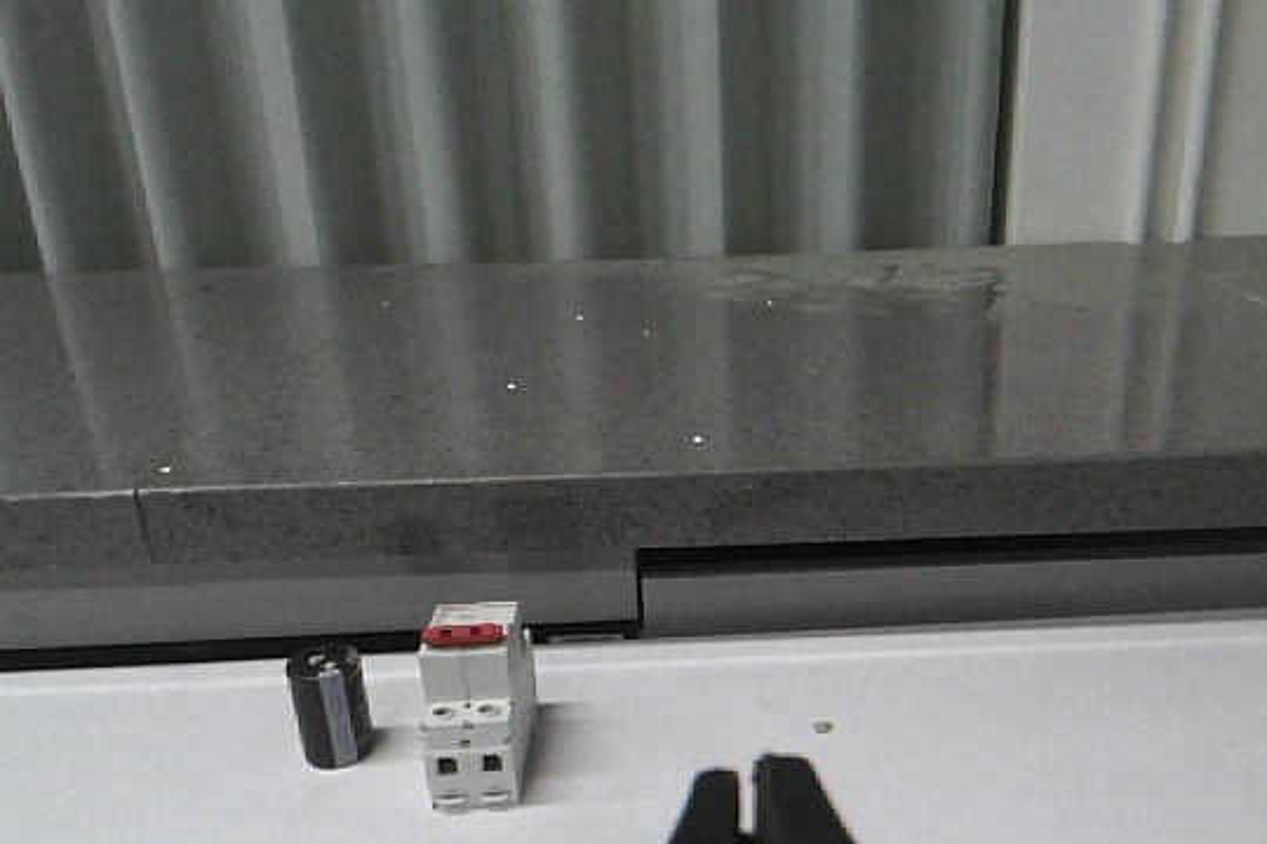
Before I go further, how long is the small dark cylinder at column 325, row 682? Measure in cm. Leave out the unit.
5.2
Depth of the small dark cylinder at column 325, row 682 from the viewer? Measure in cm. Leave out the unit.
48.6
